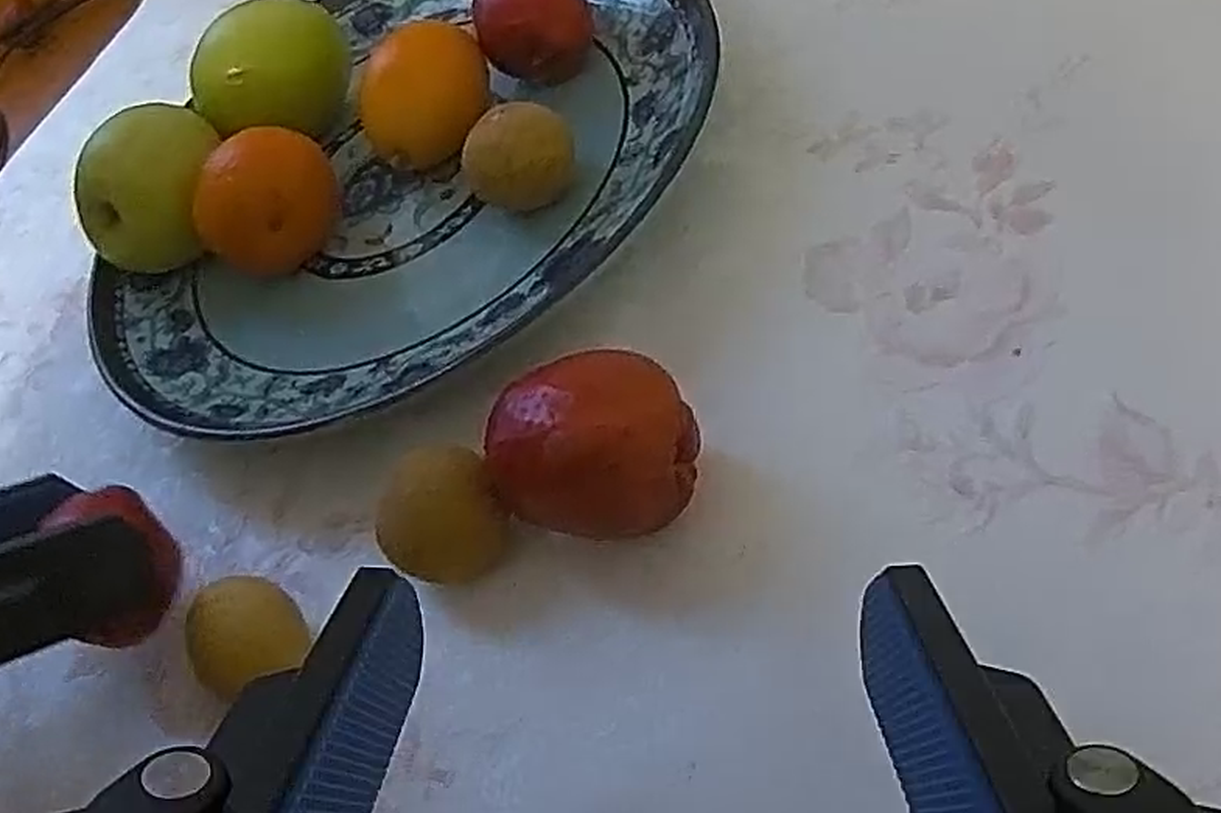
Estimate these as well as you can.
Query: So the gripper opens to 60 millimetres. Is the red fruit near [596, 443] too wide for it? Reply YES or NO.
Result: NO
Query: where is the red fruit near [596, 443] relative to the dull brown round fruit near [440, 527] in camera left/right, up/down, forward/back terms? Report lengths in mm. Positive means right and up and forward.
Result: (26, 15, -10)
